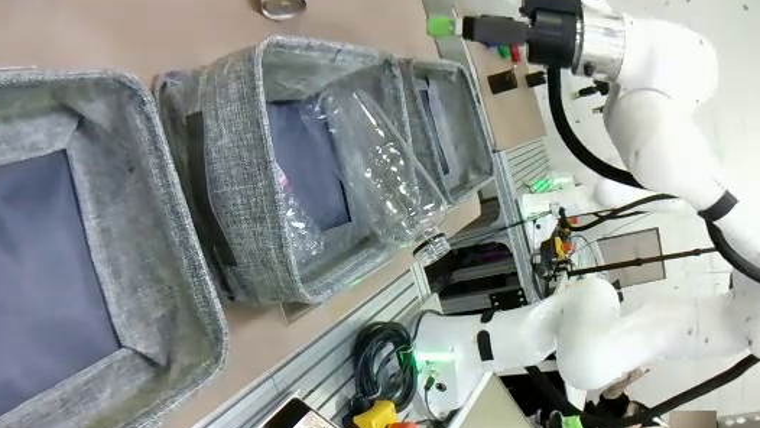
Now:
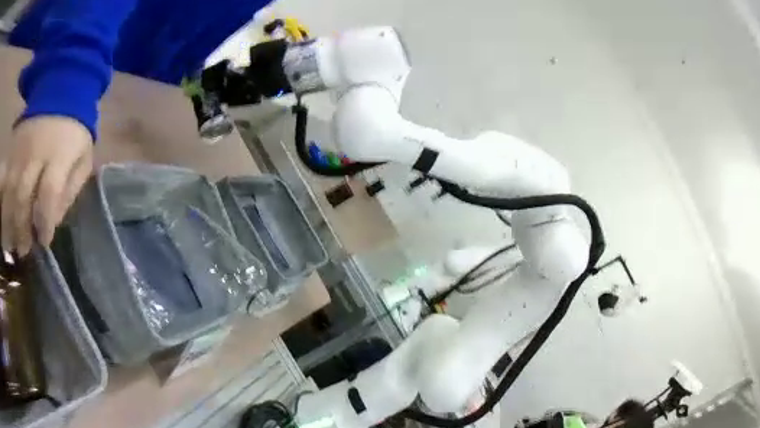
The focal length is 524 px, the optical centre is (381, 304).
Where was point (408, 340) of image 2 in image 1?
[553, 293]
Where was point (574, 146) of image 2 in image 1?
[746, 104]
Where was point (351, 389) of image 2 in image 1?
[482, 331]
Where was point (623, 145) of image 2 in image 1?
out of view
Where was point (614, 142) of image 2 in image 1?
out of view
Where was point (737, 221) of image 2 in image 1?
out of view
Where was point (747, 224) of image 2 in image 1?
out of view
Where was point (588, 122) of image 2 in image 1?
out of view
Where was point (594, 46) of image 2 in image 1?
out of view
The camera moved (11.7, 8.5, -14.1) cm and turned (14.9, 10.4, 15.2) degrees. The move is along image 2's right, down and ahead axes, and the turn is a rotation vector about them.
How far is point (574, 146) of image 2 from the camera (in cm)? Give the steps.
In image 1: (746, 104)
Lens distortion: too large to triangulate
Depth by eye ≈ 310.6 cm
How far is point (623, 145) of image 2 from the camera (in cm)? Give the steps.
In image 1: out of view, so can't triangulate
Depth by eye ≈ 302.9 cm
